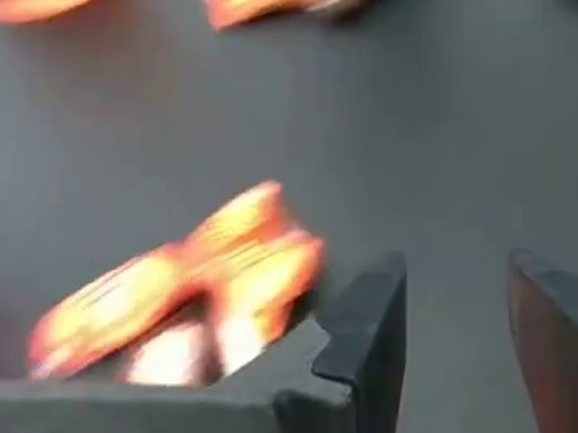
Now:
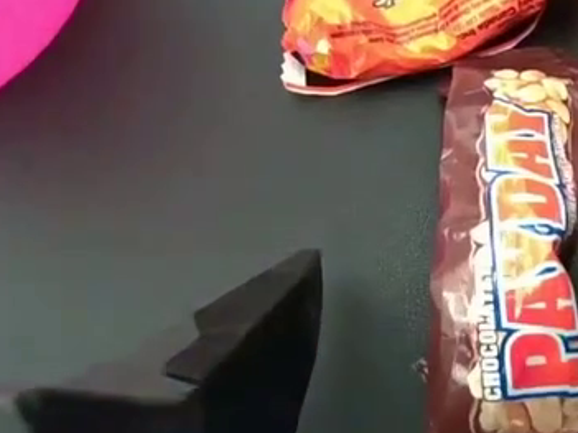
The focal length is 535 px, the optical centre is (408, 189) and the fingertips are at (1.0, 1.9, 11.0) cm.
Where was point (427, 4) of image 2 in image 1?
[117, 312]
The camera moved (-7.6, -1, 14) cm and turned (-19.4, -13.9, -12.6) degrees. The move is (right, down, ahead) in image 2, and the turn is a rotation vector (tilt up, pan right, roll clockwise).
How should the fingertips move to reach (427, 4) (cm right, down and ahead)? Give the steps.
Same point in image 1: (117, 312)
Lens distortion: small
Without the rotation = (117, 312) rotated by (19.4, 13.9, 12.6) degrees = (270, 80)
Parallax in x = 270 - 427 = -157 px
Pixels from centre = 270 - 408 = -138 px
Depth = (focal length · move right - pixels from centre · move ahead) / parallax = (535 · (-7.6) - (-138) · 14) / (-157) = (-4066 - (-1932)) / (-157) = -2134 / (-157) = 13.6 cm
Right of the camera = (x - centre x) · depth / focal length = (427 - 408) · 13.6 / 535 = 0.5 cm
Down from the camera = (y - centre y) · depth / focal length = (4 - 189) · 13.6 / 535 = -4.7 cm
From the fingertips = (right, down, depth) - fingertips = (0.5, -4.7, 13.6) - (1.0, 1.9, 11.0) = (-0.5, -6.6, 2.6) cm
Between the fingers? no
